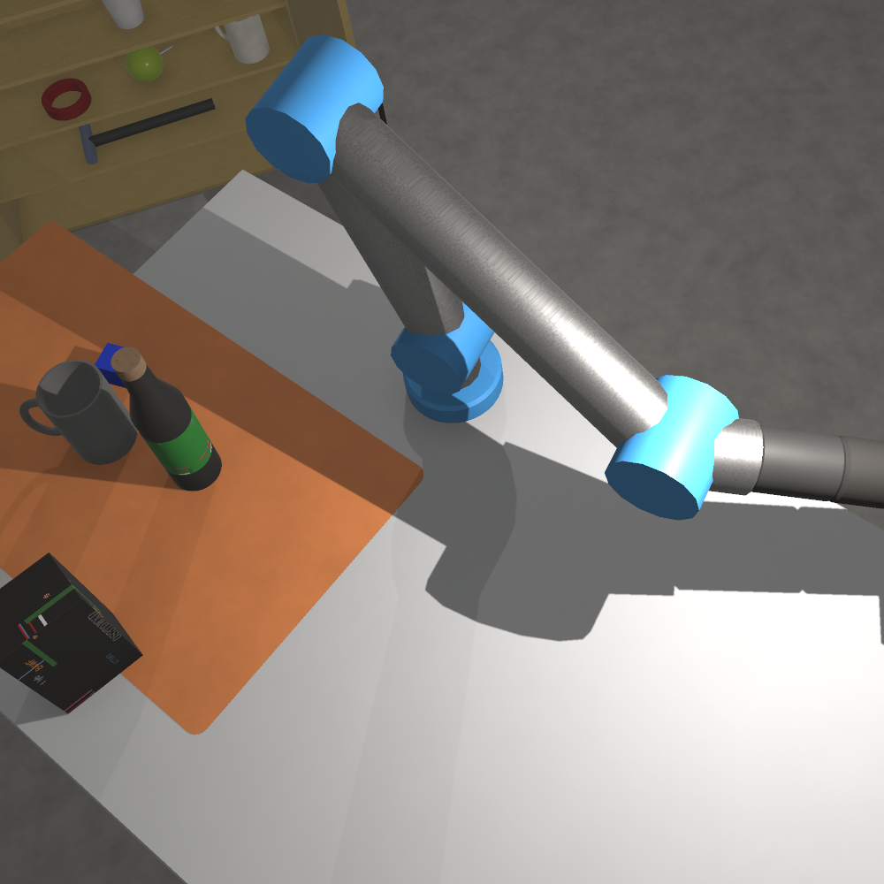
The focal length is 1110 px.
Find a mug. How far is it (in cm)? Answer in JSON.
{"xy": [88, 427], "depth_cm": 124.3}
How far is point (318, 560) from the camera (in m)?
1.22
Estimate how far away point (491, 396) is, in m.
1.27
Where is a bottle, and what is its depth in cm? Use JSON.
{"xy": [167, 423], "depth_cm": 116.0}
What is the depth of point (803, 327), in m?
2.25
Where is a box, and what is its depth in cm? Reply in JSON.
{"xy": [60, 636], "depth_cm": 106.2}
